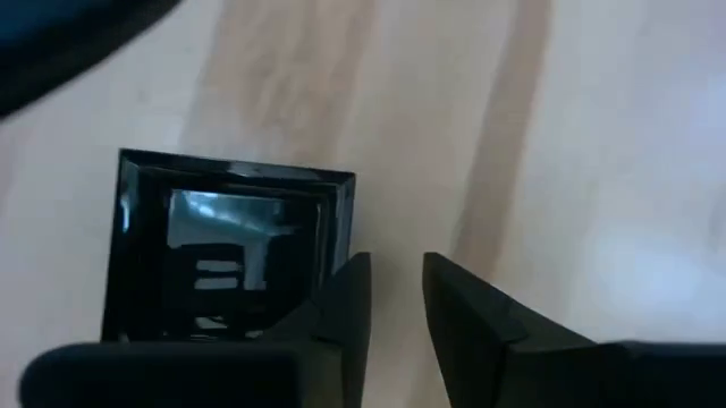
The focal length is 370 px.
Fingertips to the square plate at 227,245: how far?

I estimate 0.049 metres.

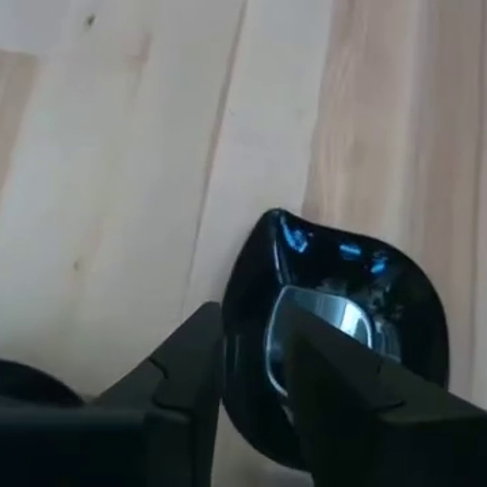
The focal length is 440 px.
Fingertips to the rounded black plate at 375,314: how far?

I estimate 0.076 metres.

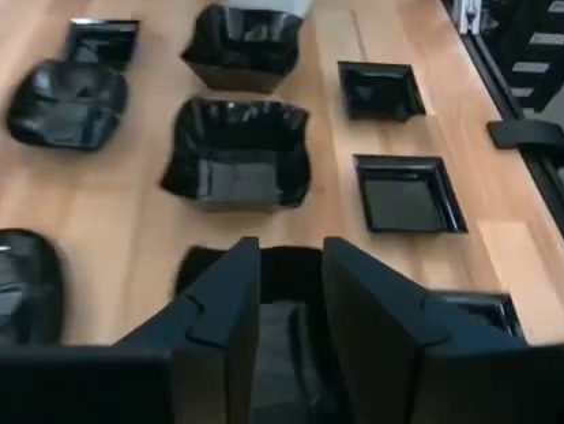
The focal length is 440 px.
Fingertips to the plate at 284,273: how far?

I estimate 0.137 metres.

